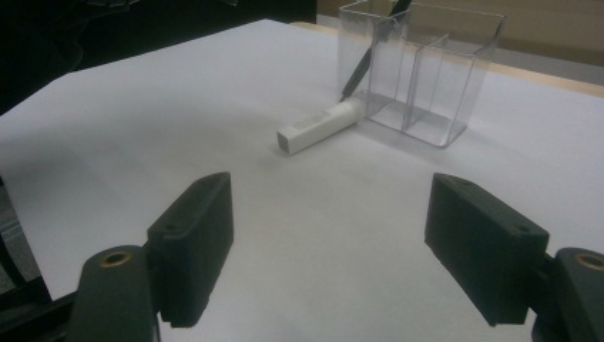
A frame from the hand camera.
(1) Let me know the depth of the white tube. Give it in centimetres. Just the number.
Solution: 27.8
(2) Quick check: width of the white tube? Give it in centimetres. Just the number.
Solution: 2.1
